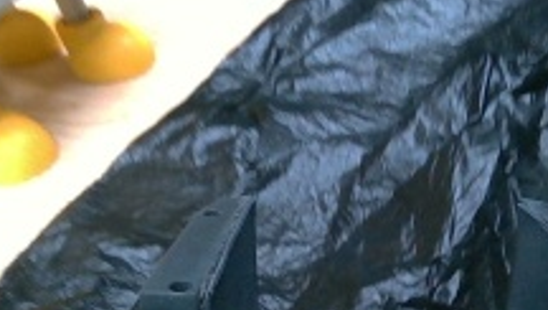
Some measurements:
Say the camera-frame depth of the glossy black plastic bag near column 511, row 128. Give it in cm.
It's roughly 17.7 cm from the lens.
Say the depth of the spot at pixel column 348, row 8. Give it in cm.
It's roughly 30.4 cm from the lens.
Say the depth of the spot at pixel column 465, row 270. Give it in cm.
It's roughly 15.9 cm from the lens.
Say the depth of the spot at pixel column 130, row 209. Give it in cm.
It's roughly 23.3 cm from the lens.
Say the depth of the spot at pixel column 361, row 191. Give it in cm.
It's roughly 19.8 cm from the lens.
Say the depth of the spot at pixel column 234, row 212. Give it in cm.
It's roughly 9.6 cm from the lens.
